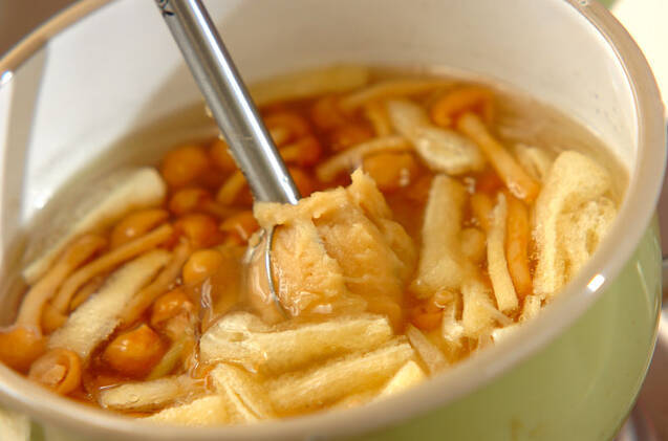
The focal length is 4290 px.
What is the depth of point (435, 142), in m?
1.115
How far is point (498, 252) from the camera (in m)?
1.079
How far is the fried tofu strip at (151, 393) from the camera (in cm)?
107.8
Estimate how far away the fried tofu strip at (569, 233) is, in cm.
107.9
